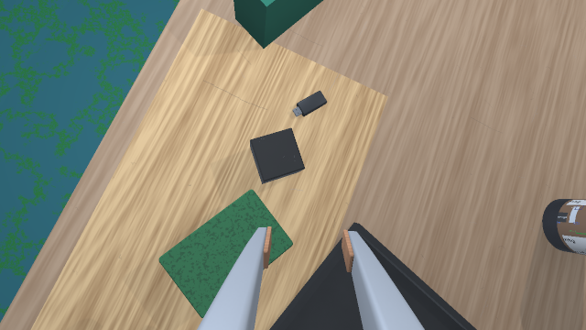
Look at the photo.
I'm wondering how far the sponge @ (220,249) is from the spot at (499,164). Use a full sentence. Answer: The distance from the spot at (499,164) to the sponge @ (220,249) is 12.2 in.
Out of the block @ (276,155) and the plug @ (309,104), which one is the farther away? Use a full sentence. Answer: Looking at the block @ (276,155) and the plug @ (309,104), the one further back is the plug.
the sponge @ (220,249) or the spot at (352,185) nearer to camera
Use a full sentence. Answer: Weighing the sponge @ (220,249) against the spot at (352,185) for camera distance, the nearer is the sponge @ (220,249).
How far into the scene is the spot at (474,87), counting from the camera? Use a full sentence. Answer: In camera coordinates, the spot at (474,87) has a depth of 12.2 in.
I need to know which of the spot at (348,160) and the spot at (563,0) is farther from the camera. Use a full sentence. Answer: When the spot at (348,160) and the spot at (563,0) are compared by camera distance, the farther is the spot at (563,0).
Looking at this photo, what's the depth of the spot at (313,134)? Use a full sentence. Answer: The distance from the camera to the spot at (313,134) is 10.8 in.
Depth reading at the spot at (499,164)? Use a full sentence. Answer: Along the camera's viewing axis, the spot at (499,164) is 11.9 in out.
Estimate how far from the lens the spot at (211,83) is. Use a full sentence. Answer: Looking through the camera, the spot at (211,83) is about 10.5 in away.
